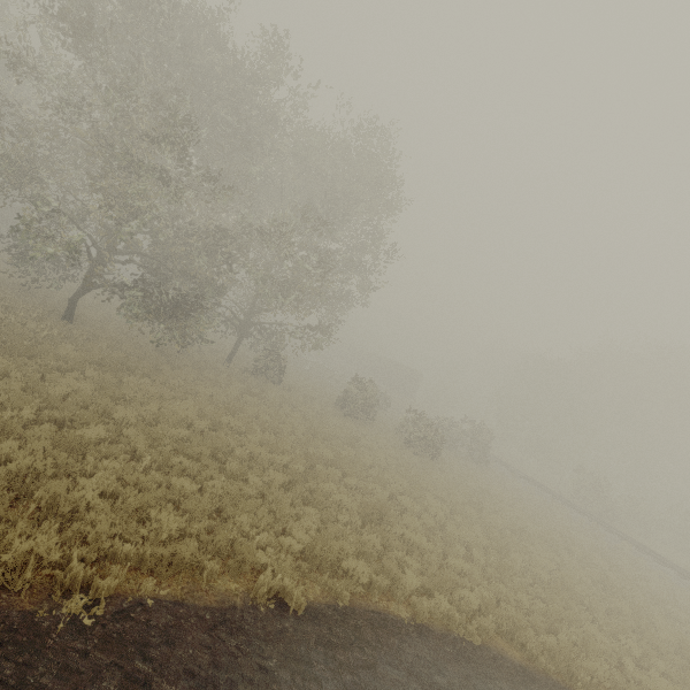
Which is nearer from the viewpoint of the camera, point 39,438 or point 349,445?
point 39,438

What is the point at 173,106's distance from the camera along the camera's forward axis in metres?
13.4

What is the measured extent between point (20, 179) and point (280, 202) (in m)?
12.8

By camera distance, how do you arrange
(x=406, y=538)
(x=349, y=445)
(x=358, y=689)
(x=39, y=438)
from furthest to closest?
(x=349, y=445) > (x=406, y=538) > (x=39, y=438) > (x=358, y=689)

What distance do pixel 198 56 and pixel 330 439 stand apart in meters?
18.3

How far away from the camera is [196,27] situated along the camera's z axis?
15536 mm

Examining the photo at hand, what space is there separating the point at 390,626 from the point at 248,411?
10541 millimetres

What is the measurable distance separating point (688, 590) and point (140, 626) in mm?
25631

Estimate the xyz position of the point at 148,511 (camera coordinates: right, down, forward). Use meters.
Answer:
(-3.66, 3.09, 6.77)

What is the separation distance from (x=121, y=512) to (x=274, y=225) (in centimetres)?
1438

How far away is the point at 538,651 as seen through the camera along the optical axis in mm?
8484

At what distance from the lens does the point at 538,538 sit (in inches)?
649

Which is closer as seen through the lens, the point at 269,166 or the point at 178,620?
the point at 178,620

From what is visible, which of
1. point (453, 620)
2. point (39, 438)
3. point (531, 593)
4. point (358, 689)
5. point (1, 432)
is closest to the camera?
point (358, 689)

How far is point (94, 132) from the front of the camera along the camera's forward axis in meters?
15.0

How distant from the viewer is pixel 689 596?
17.8 meters

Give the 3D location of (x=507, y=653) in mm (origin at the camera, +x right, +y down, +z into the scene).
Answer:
(3621, 6898, 8325)

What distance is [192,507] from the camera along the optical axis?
25.6 ft

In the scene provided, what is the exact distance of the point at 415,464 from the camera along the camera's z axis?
67.8ft

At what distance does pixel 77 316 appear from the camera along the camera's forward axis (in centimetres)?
1894

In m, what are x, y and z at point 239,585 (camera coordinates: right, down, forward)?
(-1.94, 4.43, 6.74)
